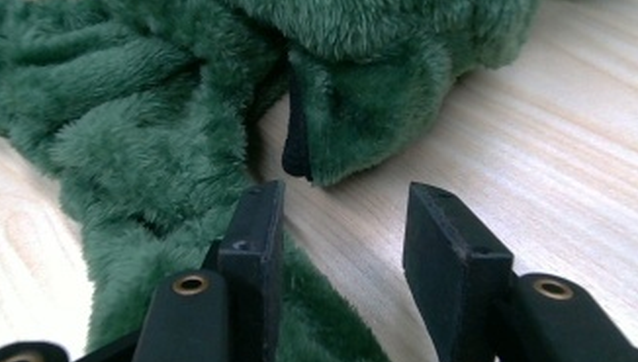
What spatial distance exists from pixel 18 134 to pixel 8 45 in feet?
0.131

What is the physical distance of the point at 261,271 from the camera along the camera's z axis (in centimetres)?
6.7

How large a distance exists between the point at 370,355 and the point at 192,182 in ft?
0.183

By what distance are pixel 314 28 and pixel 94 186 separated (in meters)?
0.069

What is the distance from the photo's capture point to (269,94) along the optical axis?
154 mm

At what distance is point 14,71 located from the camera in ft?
0.475

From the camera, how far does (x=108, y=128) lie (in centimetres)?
10.9

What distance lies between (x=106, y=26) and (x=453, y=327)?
0.144 m

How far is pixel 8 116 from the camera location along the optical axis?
14.1cm

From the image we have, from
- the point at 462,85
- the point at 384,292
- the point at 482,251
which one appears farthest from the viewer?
the point at 462,85

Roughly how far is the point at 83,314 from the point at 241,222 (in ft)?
0.278

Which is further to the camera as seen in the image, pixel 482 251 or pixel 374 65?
pixel 374 65

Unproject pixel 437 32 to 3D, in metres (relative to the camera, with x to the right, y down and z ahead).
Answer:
(0.029, -0.037, 0.106)

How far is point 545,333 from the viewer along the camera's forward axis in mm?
56

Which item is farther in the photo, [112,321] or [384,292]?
[384,292]

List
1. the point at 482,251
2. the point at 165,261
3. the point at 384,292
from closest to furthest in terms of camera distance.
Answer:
the point at 482,251 → the point at 165,261 → the point at 384,292

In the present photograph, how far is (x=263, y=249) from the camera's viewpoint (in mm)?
68

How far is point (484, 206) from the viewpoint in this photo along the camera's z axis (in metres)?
0.131

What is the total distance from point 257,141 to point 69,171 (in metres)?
0.062

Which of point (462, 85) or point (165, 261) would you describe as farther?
point (462, 85)

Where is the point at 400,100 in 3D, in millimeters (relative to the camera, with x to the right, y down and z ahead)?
(18, -18, 95)

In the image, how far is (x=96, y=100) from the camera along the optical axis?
5.33 inches

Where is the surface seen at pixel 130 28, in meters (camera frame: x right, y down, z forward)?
(-0.063, -0.051, 0.140)
